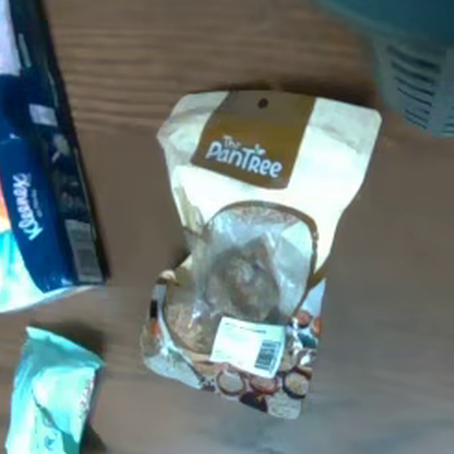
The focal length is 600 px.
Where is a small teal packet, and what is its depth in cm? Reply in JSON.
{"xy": [59, 366], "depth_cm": 42.1}
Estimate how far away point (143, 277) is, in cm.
45.8
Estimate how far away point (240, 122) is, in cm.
39.9
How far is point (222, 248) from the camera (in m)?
0.417
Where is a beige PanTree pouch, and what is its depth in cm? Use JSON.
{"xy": [268, 148], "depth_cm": 39.0}
